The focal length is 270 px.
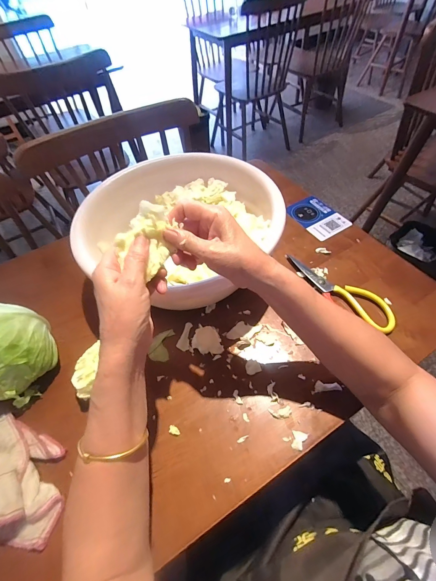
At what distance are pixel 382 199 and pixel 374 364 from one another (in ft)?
4.412

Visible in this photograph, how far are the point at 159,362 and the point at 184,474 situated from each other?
0.155m

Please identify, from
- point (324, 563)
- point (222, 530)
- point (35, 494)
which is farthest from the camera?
point (222, 530)

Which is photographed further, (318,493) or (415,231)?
(415,231)

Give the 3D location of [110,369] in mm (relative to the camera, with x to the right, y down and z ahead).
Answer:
(-94, 69, 239)

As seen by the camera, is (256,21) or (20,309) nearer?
(20,309)

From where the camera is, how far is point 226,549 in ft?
1.511

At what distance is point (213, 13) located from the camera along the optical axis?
2014 mm

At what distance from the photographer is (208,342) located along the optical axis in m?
0.424

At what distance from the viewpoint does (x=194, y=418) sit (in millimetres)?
380

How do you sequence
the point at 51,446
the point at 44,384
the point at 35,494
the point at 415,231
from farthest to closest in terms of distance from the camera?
1. the point at 415,231
2. the point at 44,384
3. the point at 51,446
4. the point at 35,494

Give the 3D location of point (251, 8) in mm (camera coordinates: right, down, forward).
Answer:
(186, -1572, 1526)

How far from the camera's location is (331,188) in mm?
1994

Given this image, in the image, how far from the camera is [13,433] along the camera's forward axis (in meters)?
0.370

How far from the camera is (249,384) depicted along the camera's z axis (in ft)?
1.316

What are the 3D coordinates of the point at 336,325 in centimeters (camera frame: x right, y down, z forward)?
(13.1, 3.9, 30.4)

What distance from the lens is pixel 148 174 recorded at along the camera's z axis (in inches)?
20.98

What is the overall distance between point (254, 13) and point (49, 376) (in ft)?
6.841

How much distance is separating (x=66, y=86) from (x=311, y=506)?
151.7 cm

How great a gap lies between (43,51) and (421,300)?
233.5 centimetres

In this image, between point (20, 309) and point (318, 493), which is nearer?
point (20, 309)

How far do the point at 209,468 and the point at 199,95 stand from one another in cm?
287.2

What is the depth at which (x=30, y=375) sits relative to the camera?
383 millimetres
